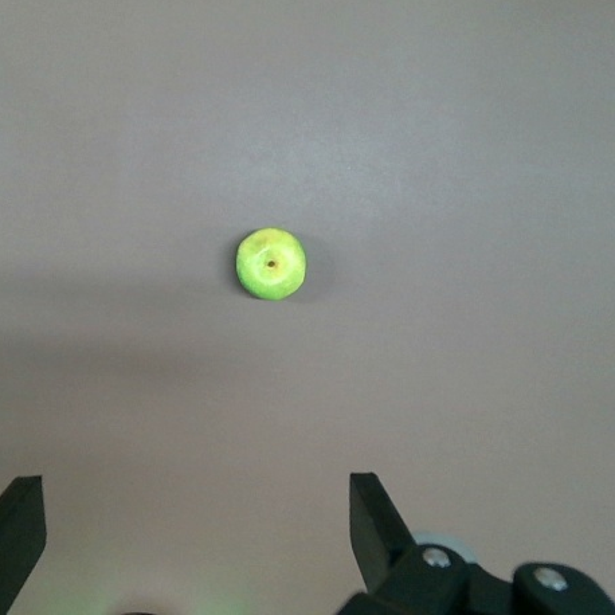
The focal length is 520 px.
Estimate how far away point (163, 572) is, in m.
0.680
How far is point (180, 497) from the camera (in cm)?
66.4
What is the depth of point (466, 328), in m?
0.630
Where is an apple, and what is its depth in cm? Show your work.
Pixel: (271, 258)
Edges: (271, 227), (271, 300)
Size in pixels = 300 − 227 = 73 px
True size ≈ 7.8 cm
Depth = focal length × true size ÷ size in pixels = 520 × 7.8 ÷ 73 = 55.6 cm
